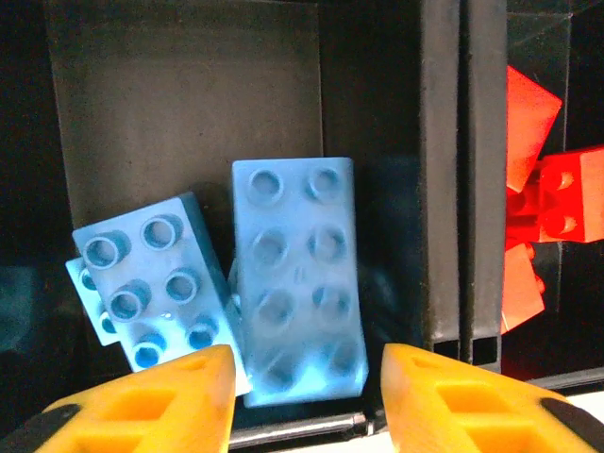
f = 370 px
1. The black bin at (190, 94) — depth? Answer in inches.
5.5
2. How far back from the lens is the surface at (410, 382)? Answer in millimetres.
71
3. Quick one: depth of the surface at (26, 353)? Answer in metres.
0.106
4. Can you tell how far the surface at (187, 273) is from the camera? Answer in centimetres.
10.4
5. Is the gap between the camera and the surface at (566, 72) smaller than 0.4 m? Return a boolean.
True
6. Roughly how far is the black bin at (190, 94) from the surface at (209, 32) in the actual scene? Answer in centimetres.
2.4
